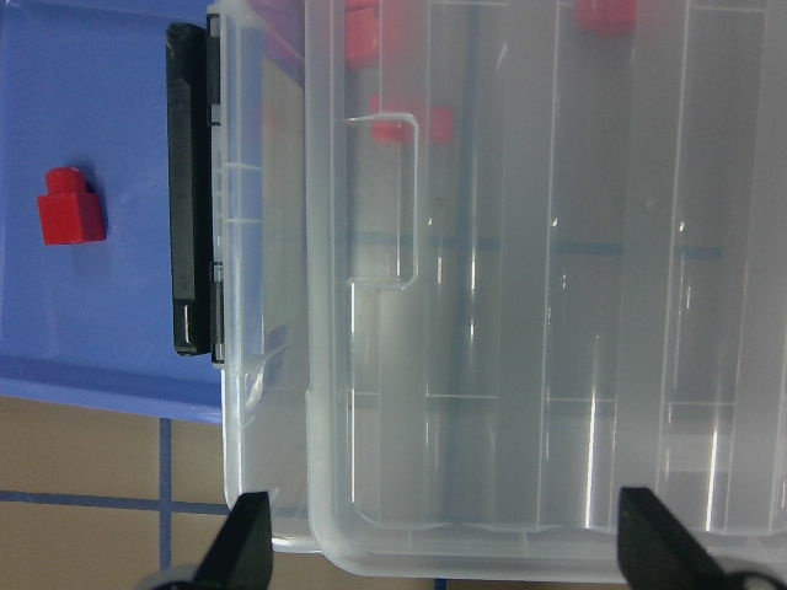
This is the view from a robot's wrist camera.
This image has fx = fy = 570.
Where is the red block at (69, 209) left-right relative to the gripper fingers, and how far? Give it in mm. Roughly is fine.
Left by 258mm
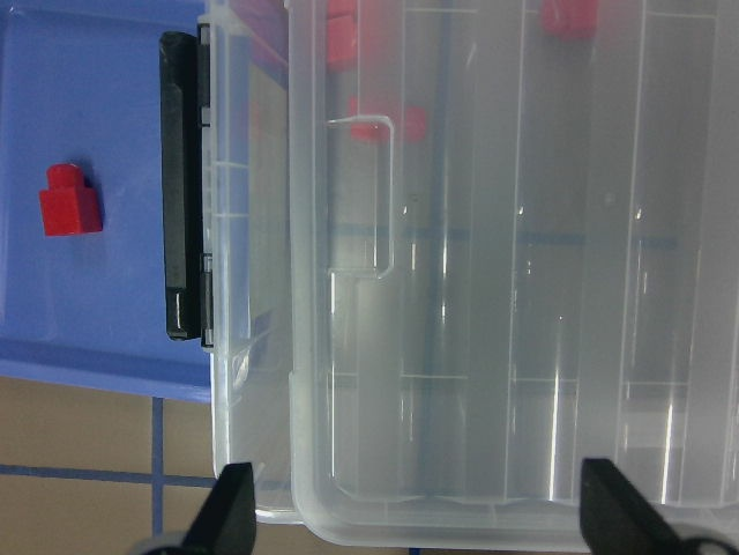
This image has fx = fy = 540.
Where is the red block at (71, 211) left-right relative to the gripper fingers, and how far? Give it in mm. Roughly is fine.
Left by 255mm
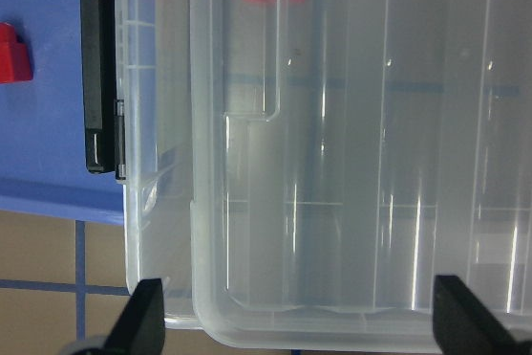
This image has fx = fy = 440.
Where is the red block at (5, 58) left-right relative to the gripper fingers, and how far? Give it in mm. Roughly is fine.
Left by 256mm
